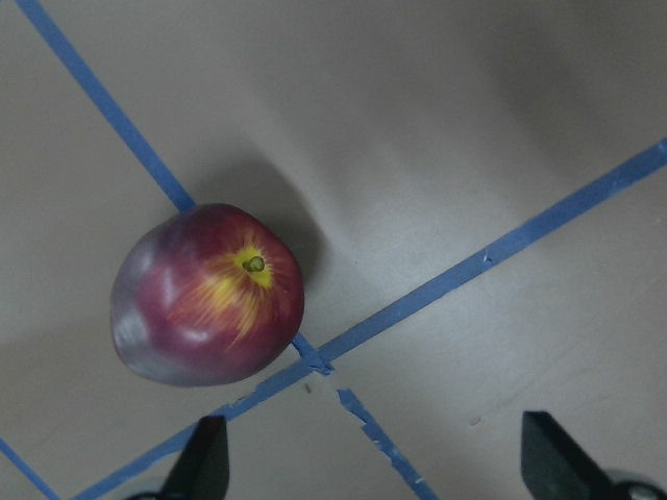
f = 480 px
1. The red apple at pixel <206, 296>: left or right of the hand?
For the red apple at pixel <206, 296>, it's left.
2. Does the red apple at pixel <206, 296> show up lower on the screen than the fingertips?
No.
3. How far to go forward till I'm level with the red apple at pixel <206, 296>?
Still 2.1 cm.
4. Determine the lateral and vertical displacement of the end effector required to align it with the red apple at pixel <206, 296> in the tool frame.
It's 5.9 cm left and 3.9 cm up in the gripper's frame.
